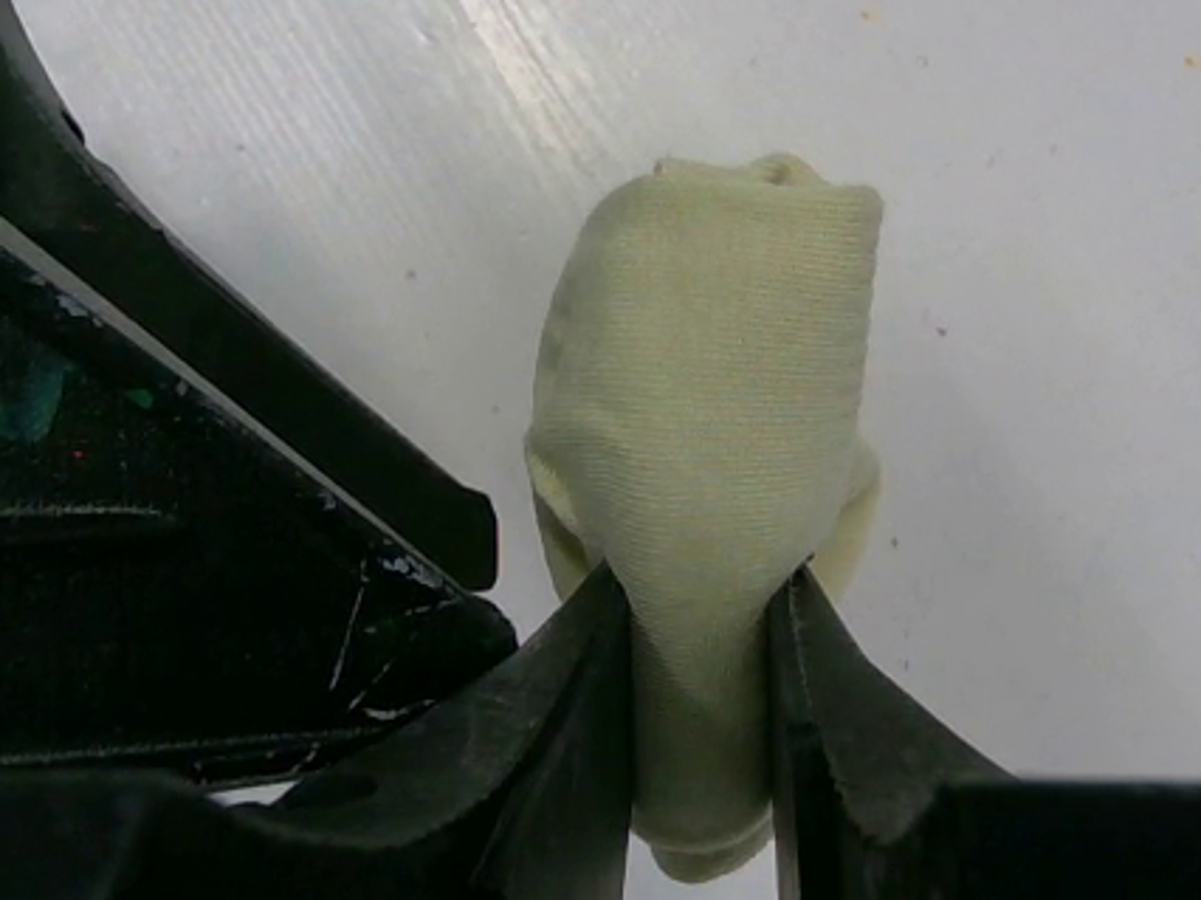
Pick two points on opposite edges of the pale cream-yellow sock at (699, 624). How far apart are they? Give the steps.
Real size ≈ 8.5 cm
Endpoints: (697, 879), (705, 165)
Size in pixels = √((705 − 697)² + (879 − 165)²) = 714 px
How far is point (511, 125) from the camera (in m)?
0.315
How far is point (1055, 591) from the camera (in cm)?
36.1
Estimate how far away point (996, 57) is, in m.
0.341
